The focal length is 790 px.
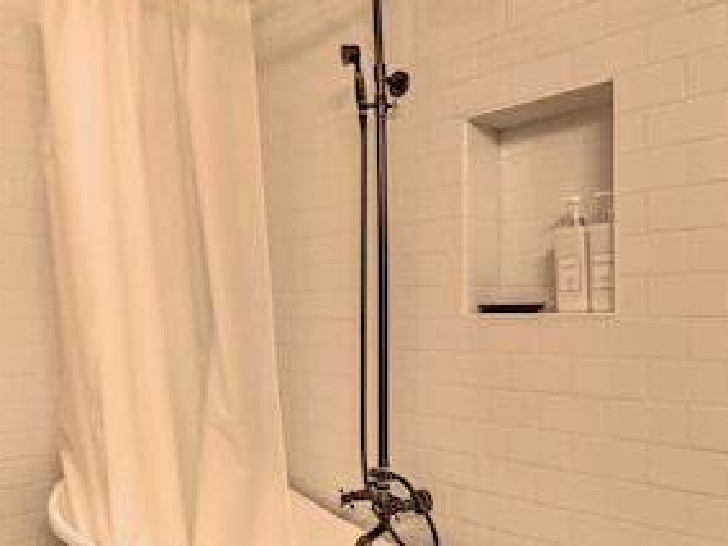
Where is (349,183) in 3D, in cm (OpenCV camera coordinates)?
(-4, -24, 222)

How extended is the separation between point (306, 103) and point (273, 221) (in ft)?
1.22

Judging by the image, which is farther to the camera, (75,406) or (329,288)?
(329,288)

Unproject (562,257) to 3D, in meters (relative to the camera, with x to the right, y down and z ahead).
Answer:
(0.43, -0.03, 1.76)

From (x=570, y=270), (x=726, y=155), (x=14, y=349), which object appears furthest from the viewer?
(x=14, y=349)

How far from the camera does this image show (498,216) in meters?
2.01

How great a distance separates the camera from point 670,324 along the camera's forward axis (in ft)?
5.08

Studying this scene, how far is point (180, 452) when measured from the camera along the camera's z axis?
1.79 m

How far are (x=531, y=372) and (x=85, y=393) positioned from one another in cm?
101

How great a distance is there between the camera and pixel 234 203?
73.1 inches

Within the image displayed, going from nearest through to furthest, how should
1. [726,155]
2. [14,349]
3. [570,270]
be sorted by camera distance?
[726,155], [570,270], [14,349]

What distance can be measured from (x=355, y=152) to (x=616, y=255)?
0.83m

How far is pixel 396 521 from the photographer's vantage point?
6.73 ft

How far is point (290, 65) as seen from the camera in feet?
7.94

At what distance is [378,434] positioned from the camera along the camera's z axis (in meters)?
2.07

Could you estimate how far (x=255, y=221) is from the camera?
1.86 meters

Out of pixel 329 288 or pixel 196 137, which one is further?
pixel 329 288

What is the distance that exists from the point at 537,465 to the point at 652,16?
94cm

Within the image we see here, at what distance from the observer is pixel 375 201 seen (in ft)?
7.01

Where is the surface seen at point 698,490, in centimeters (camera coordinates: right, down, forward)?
(62, 41, 149)

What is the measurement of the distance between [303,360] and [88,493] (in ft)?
2.49

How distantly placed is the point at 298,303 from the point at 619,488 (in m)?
1.10
